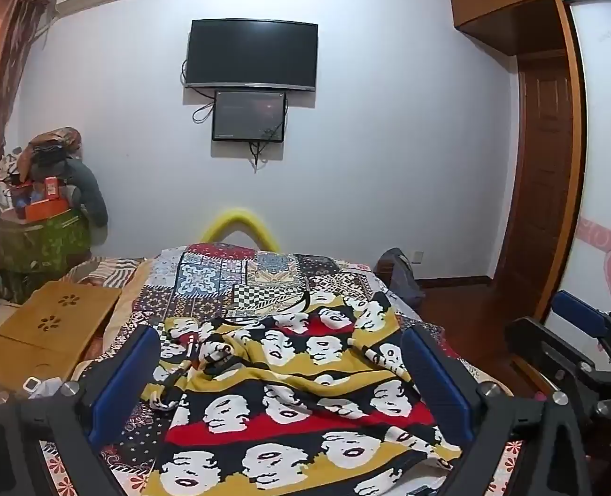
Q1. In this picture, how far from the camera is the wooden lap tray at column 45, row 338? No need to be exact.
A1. 0.5 meters

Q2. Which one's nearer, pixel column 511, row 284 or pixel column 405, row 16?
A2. pixel column 405, row 16

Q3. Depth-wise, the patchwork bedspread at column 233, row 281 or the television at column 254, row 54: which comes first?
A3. the patchwork bedspread

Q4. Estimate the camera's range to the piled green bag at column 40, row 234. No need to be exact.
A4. 1.0 meters

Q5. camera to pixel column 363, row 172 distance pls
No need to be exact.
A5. 1.7 meters

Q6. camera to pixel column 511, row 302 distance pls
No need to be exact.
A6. 1.8 meters

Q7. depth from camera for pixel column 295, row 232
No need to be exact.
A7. 1.8 meters

